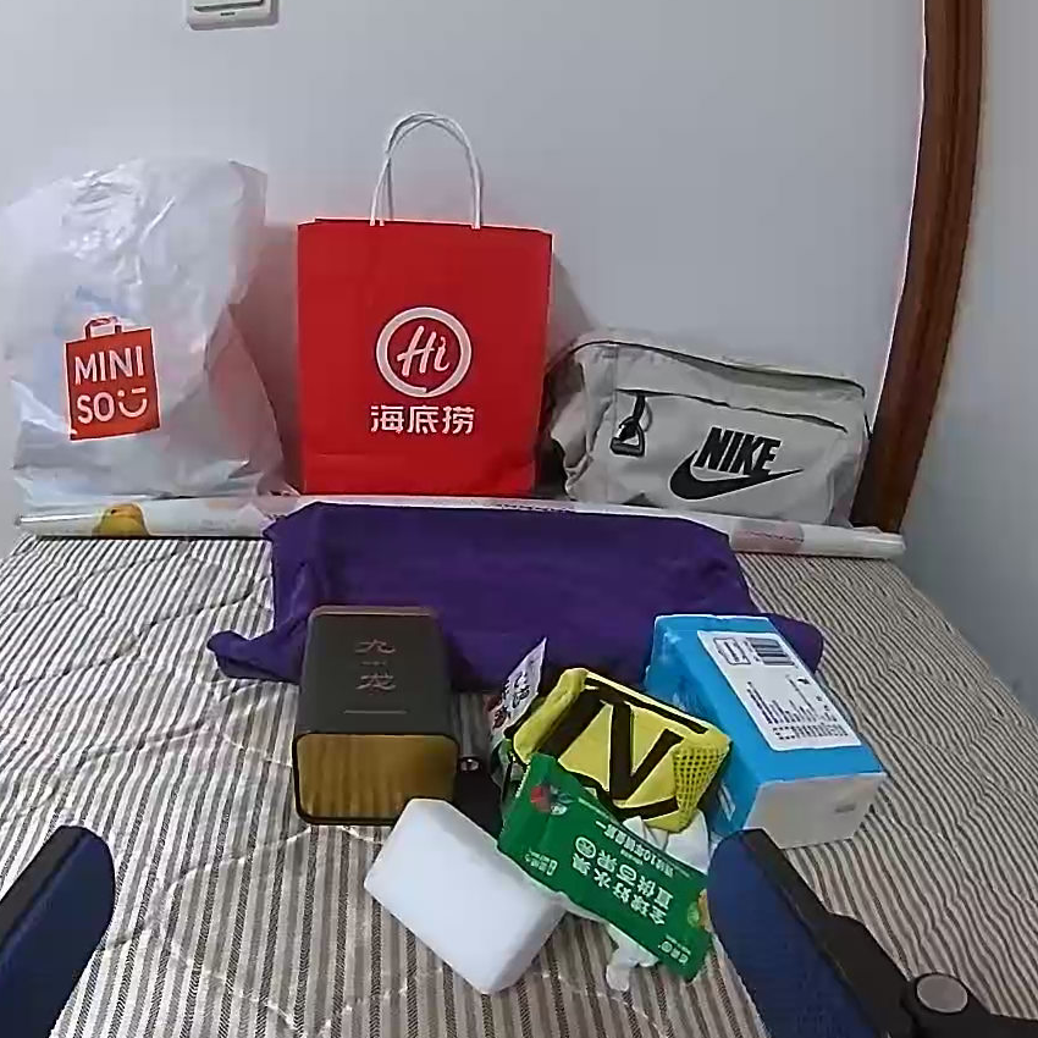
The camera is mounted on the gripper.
Query: Quick one: is the dark box under 0.03 m wide? Format: JSON
Result: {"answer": false}
Query: how far away is the purple towel from the camera in this shot
In meters, please. Format: JSON
Result: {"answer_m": 0.605}
Query: What's the 3D distance the red paper bag at <425, 352> to the green plastic bag at <608, 871>, in meters? Format: JSON
Result: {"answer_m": 0.496}
Query: Looking at this photo, is the grey Nike bag at <712, 443> or the white sponge block farther from where the picture was taken? Format: JSON
Result: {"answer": "grey Nike bag"}
Query: I want to know how far the striped mattress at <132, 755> is from the camera. In meters, please. Format: JSON
Result: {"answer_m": 0.415}
Query: ok so the white Miniso bag at <132, 340> and the blue tissue pack, which one is further away from the camera in this shot
Format: JSON
Result: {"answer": "white Miniso bag"}
Query: How much is the distance from the striped mattress to the dark box at <376, 712>, in meters? Format: JSON
Result: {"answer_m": 0.160}
